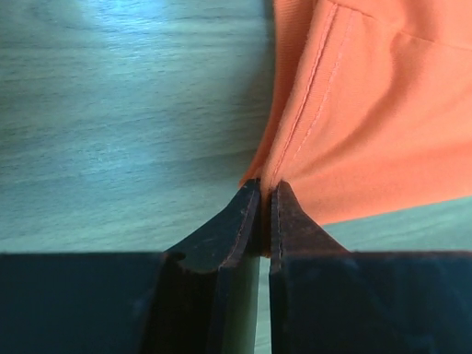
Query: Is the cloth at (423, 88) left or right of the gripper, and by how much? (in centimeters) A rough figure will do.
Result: 7 cm right
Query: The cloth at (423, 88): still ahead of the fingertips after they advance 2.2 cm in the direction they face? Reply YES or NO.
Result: YES
